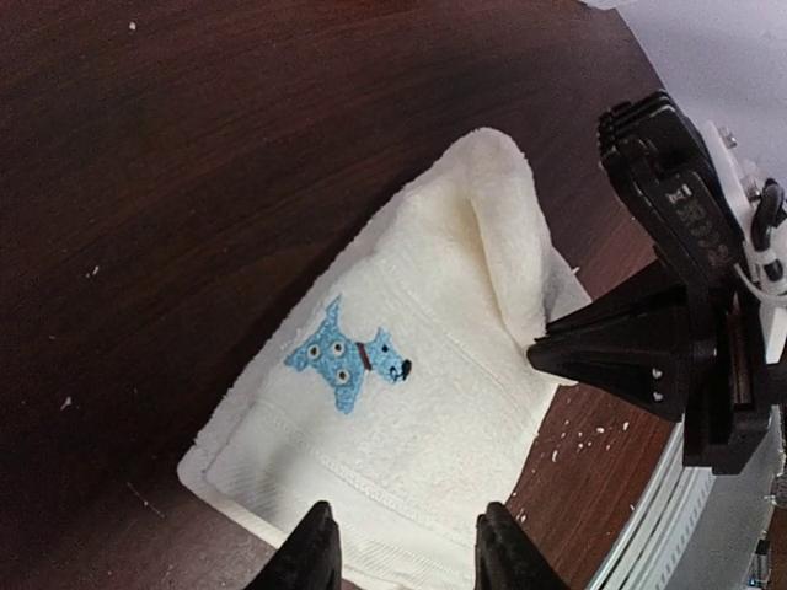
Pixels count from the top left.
1. What is the remaining forward travel for the fingers to reach the stitched blue dog (centimeters)?
6.0 centimetres.
2. In the direction the gripper is pointing, how far off is the towel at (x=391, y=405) (centimeters)?
6.1 centimetres.
3. Which way should the end effector shift to line up with the stitched blue dog, left or right?
Left.
4. up or down, gripper frame, gripper line to the stitched blue dog, how far
Report lengths in centimeters.
Up 1.1 centimetres.
5. how much to nudge the hand left or right for the towel
Report lengths in centimeters.
Left 0.6 centimetres.
